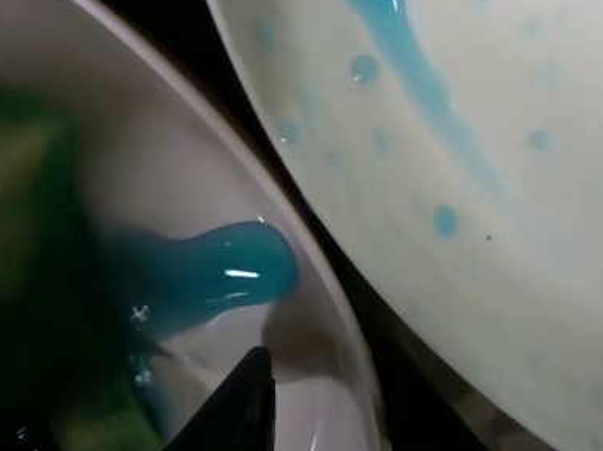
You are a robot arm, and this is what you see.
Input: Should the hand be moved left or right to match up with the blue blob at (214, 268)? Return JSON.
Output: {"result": "left"}
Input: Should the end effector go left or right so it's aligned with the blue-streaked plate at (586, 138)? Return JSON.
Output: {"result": "right"}
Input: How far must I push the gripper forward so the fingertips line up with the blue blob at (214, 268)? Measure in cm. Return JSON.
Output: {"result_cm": 1.0}
